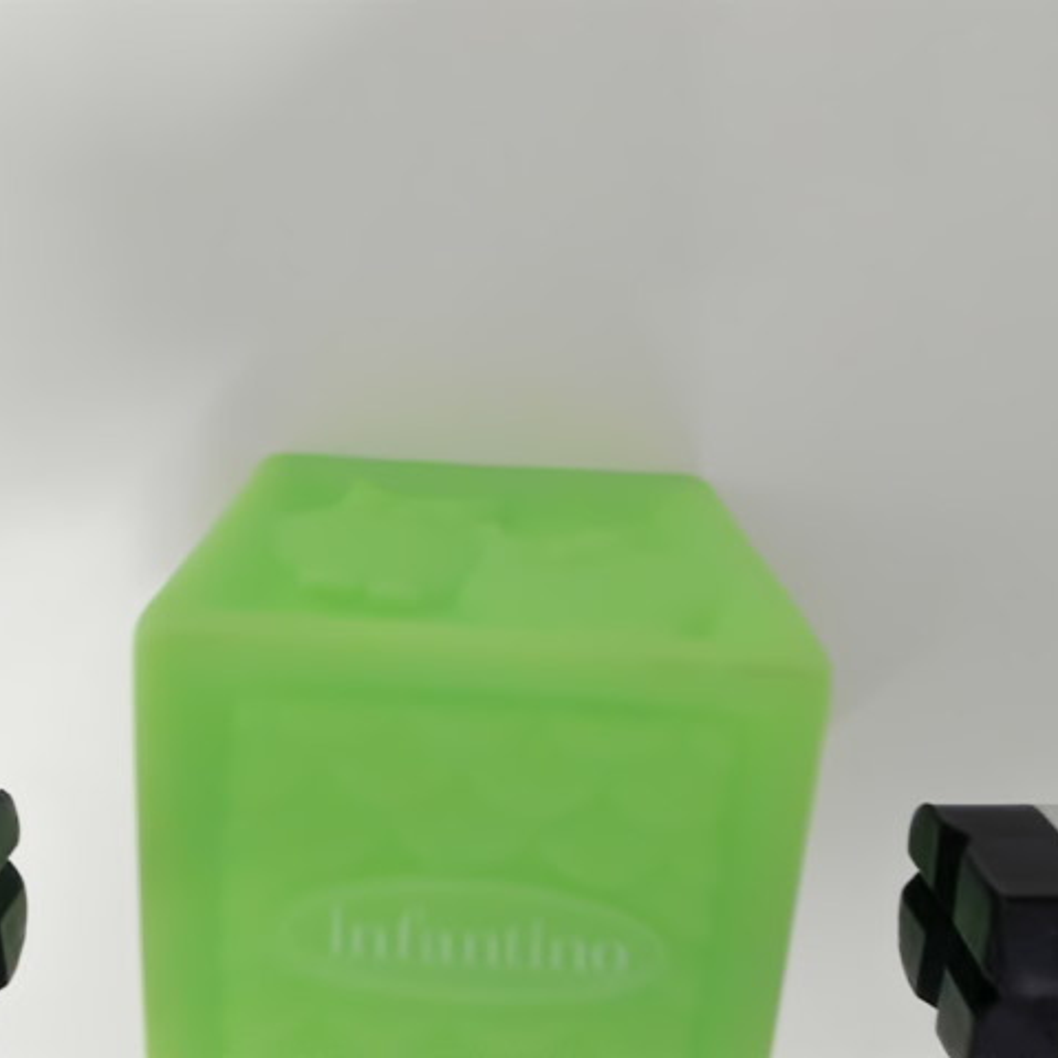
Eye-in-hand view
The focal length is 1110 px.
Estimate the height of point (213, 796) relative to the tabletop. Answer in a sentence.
It's 2.1 inches up.
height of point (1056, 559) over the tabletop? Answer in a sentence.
It's 0.0 inches up.
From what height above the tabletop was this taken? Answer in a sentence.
The camera is at 5.1 inches.
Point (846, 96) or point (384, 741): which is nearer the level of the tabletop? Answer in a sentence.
Point (846, 96) is lower.
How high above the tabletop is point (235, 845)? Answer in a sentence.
It's 2.1 inches up.
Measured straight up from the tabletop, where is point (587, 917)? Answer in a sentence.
It's 2.1 inches up.
